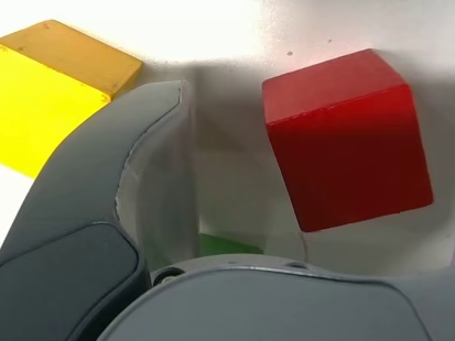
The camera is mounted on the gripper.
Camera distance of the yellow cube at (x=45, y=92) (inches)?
roughly 5.1 inches

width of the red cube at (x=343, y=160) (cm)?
roughly 4.0 centimeters

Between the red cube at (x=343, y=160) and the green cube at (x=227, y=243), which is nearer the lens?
the red cube

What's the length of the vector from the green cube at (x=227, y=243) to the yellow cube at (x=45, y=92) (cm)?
roughly 10.5 centimeters

